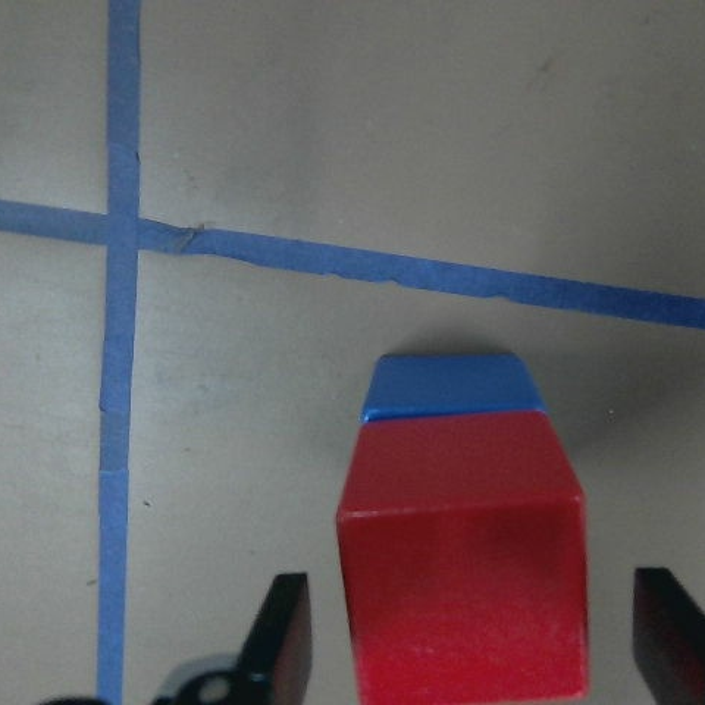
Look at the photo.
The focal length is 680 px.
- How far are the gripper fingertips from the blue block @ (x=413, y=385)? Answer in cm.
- The distance from the fingertips to the blue block @ (x=413, y=385) is 6.4 centimetres.
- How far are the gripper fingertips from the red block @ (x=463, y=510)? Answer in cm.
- The distance from the fingertips to the red block @ (x=463, y=510) is 3.4 centimetres.
